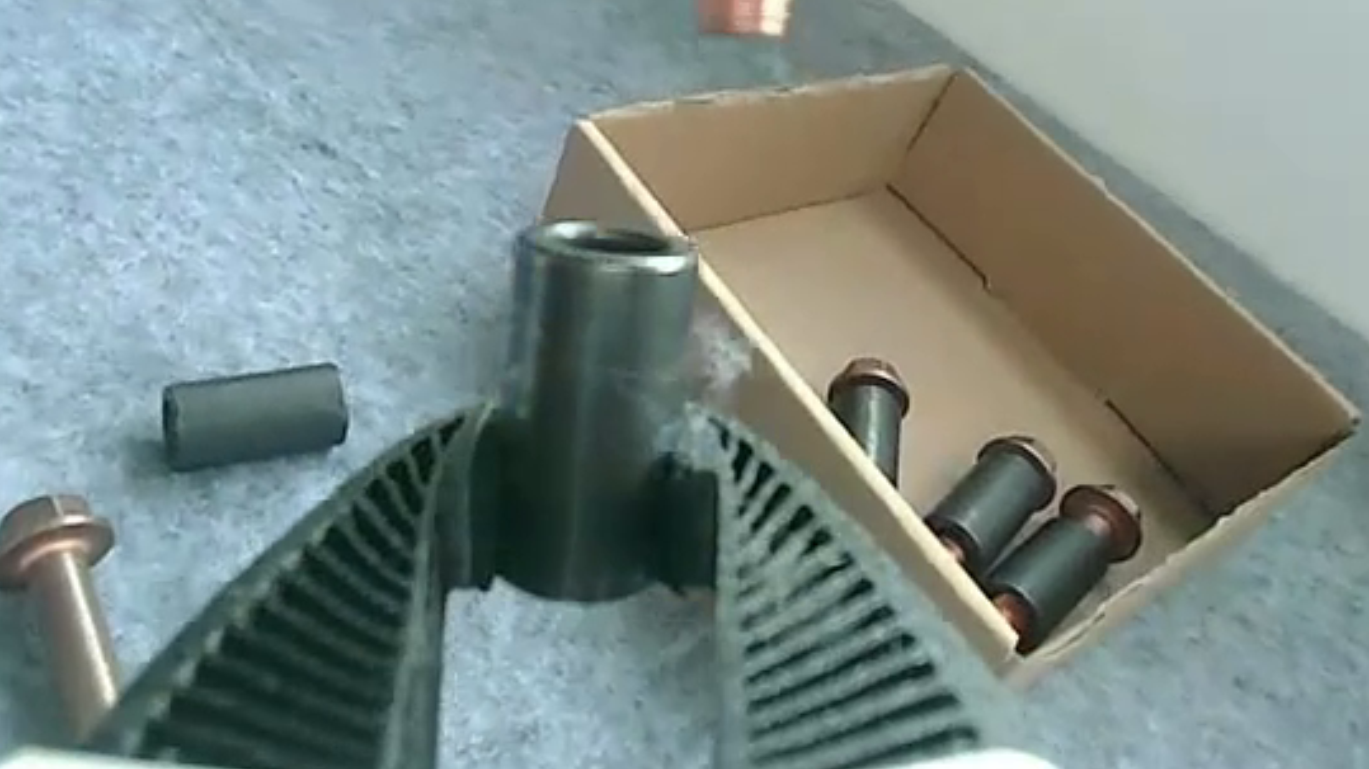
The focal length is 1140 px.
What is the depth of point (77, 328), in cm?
24.9
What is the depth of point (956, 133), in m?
0.36
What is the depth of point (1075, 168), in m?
0.34
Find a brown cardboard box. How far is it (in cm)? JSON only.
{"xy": [890, 216], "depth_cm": 37.9}
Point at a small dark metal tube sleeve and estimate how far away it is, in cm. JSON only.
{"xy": [593, 394], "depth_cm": 10.6}
